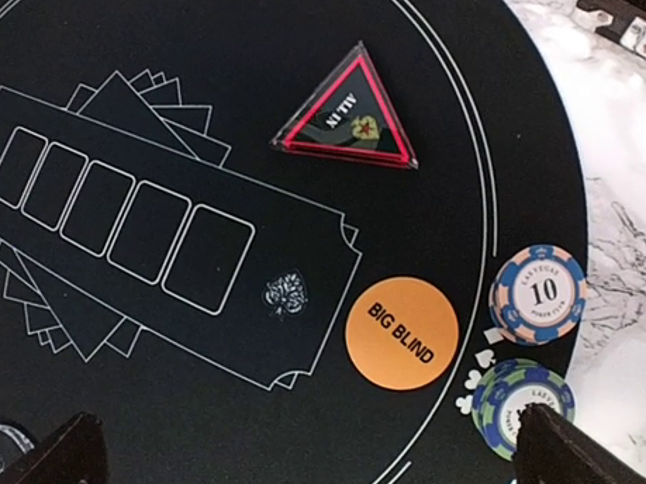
Would a 230 millimetres advance of the TCP along its approach vector fall short of the Big Blind button seen at column 403, row 334?
A) Yes
B) No
B)

State the lateral offset of the Big Blind button seen at column 403, row 334 with respect to the gripper tips.
A) right by 40 millimetres
B) left by 40 millimetres
A)

